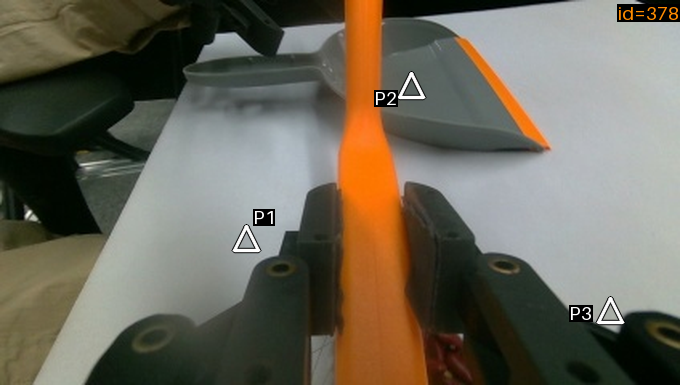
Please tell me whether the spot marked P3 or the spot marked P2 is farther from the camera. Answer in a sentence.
Ranking the spot marked P3 and the spot marked P2 by depth, the farther comes out as the spot marked P2.

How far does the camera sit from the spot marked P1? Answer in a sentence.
From the viewpoint of this photo, the spot marked P1 is 19.7cm away.

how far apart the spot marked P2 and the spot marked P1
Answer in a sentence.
The direct distance between the spot marked P2 and the spot marked P1 works out to 18.9cm.

